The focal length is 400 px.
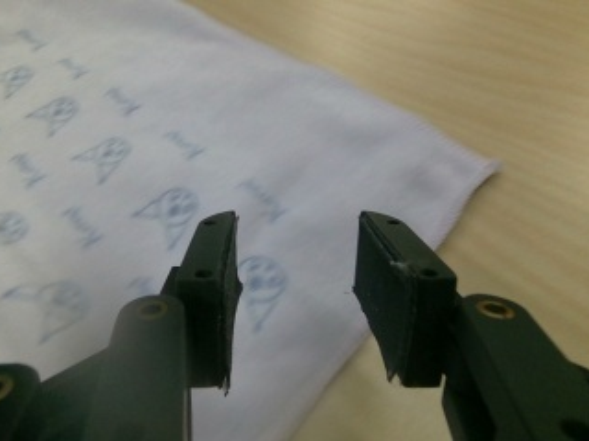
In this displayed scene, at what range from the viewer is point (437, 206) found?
0.560 ft

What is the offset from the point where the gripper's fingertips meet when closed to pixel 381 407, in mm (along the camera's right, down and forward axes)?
(28, 54, 18)

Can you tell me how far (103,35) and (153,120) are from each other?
9.5 centimetres

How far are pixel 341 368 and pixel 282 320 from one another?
2.6 cm

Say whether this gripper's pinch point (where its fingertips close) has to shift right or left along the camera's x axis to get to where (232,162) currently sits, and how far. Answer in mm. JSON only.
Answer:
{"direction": "left", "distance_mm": 29}

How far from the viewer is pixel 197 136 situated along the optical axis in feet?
0.650

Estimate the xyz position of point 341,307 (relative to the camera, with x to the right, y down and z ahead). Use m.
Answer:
(0.017, 0.032, 0.149)

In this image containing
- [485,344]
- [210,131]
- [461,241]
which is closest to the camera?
[485,344]

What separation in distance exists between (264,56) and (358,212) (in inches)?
4.57

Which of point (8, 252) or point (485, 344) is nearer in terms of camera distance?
point (485, 344)

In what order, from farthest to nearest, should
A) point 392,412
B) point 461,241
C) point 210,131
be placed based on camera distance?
point 210,131 > point 461,241 > point 392,412

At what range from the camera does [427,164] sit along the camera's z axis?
0.182 meters

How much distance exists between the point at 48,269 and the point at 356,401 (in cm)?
13.3

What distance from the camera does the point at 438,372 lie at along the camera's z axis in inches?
3.08

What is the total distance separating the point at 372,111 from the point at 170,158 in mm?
103

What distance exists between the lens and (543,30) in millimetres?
228

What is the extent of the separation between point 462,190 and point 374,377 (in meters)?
0.088

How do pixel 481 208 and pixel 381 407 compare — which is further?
pixel 481 208

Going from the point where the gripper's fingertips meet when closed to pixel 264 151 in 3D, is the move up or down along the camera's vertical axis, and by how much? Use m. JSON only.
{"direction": "up", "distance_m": 0.039}

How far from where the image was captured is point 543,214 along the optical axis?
6.56 inches

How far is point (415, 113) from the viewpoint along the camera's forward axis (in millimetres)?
200

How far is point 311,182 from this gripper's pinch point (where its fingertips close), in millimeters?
72

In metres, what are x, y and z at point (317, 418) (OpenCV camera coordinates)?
(0.007, 0.064, 0.129)

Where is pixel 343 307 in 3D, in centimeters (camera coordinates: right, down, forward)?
(1.8, 3.2, 14.9)

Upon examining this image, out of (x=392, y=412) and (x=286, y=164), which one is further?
(x=286, y=164)

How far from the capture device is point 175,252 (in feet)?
0.535

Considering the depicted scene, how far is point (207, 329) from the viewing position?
7.3cm
